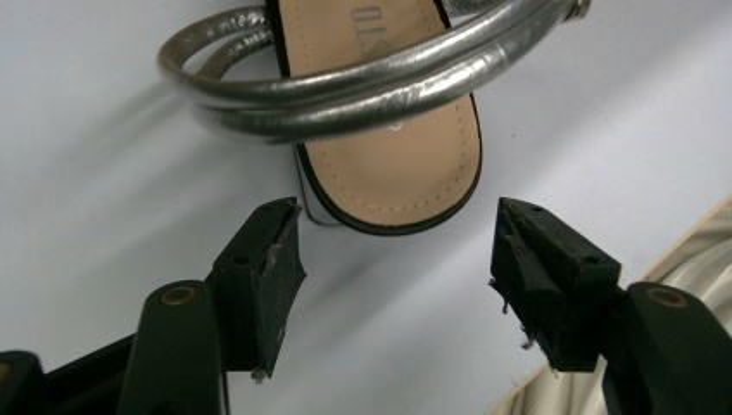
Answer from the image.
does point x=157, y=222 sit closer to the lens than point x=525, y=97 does Yes.
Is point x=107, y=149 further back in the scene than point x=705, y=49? No.
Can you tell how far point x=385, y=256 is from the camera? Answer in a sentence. In camera coordinates, point x=385, y=256 has a depth of 154mm.
